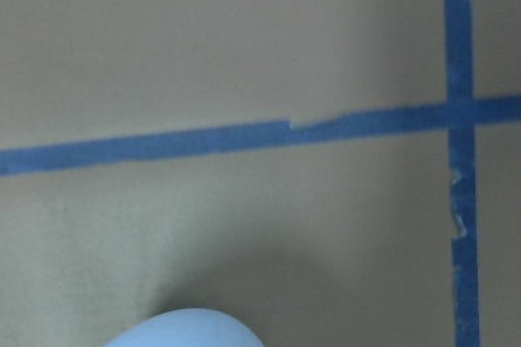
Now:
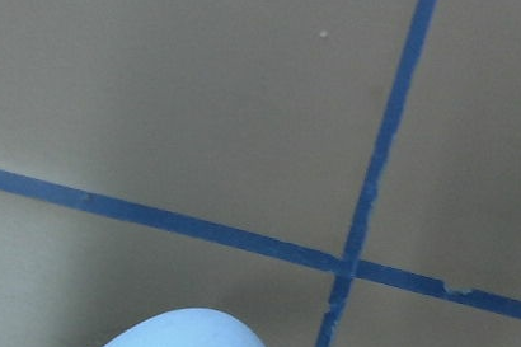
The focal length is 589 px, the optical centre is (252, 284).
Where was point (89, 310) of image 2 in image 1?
out of view
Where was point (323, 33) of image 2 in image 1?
out of view
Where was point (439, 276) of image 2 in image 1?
out of view
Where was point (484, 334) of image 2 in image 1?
out of view
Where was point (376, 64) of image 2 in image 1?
out of view
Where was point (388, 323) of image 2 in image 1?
out of view
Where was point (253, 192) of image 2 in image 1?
out of view
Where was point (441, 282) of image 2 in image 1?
out of view
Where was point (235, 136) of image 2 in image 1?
out of view
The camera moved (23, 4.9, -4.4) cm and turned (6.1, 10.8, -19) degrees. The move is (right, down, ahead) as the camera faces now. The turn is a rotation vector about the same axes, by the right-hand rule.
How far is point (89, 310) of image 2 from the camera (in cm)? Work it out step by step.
In image 1: out of view, so can't triangulate
Estimated depth ≈ 30.0 cm
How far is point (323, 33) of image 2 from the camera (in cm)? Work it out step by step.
In image 1: out of view, so can't triangulate
Estimated depth ≈ 29.8 cm
